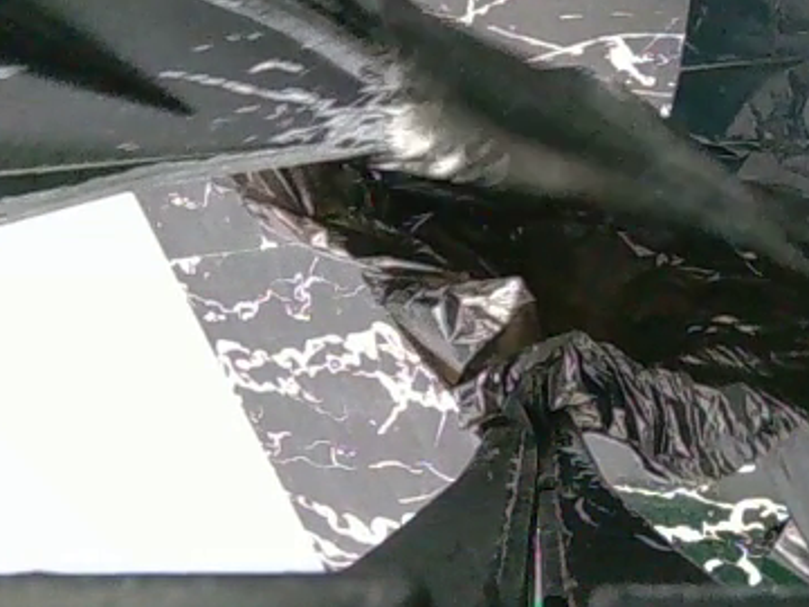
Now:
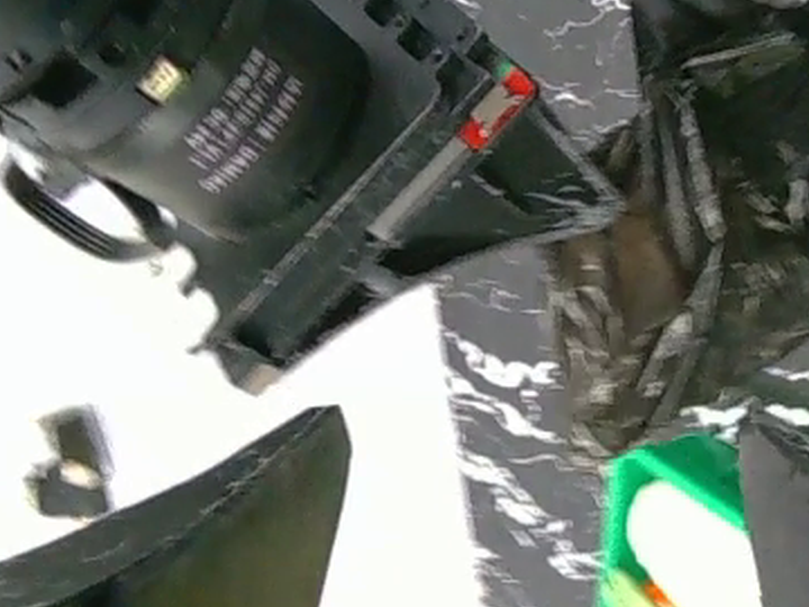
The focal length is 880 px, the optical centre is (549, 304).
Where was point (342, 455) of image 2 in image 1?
moved
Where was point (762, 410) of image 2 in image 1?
[648, 532]
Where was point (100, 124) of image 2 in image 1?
out of view
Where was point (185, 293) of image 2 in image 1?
out of view
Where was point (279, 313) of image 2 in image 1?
moved
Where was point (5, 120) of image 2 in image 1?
out of view
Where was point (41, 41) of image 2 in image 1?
out of view
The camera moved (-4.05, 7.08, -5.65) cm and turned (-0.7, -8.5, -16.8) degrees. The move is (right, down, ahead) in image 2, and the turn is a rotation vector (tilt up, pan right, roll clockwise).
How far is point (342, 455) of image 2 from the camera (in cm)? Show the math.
In image 1: it moved, so can't triangulate
Estimated depth ≈ 13.4 cm
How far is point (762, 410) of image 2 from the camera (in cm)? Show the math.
In image 1: (648, 532)
Lens distortion: small
Without the rotation = (648, 532) rotated by (0.7, 8.5, 16.8) degrees = (710, 564)
Shift in y = 564 - 410 = 154 px
Pixels from centre = 564 - 304 = 260 px
Depth = (focal length * move down - pixels from centre * move ahead) / shift = (880 * 7.08 - 260 * (-5.65)) / 154 = (6230.4 - (-1469)) / 154 = 7699.4 / 154 = 50.0 cm
